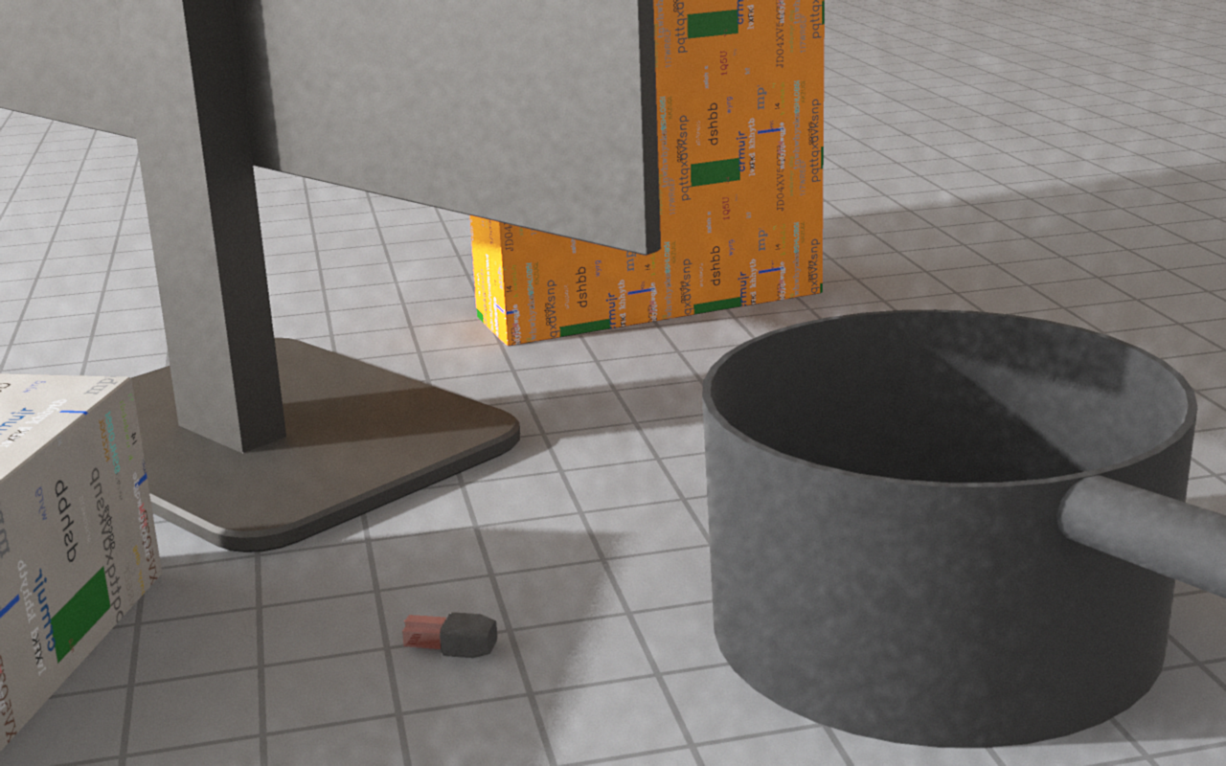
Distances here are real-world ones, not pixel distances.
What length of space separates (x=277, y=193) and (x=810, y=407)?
2.383ft

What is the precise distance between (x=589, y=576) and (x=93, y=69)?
37.6cm

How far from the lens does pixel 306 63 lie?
672mm

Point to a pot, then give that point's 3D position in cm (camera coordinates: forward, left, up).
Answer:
(950, 563), at (49.7, -10.5, -5.6)

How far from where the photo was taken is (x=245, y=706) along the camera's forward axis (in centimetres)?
56.4

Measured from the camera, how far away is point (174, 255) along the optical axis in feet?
2.433

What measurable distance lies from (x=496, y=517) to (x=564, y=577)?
0.217 feet

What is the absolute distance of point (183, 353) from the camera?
763mm

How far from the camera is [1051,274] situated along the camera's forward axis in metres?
0.990

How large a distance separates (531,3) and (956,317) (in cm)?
21.1

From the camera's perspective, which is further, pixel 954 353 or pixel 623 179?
pixel 954 353

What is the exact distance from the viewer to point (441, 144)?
24.65 inches

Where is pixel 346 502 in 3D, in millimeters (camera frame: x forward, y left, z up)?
(697, 116, -52)

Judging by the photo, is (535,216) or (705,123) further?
(705,123)

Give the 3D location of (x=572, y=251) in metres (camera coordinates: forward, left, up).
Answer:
(0.901, 0.023, 0.074)

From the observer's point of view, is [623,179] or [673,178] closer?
[623,179]

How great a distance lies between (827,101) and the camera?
1520 millimetres

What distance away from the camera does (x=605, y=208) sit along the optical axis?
57.2cm
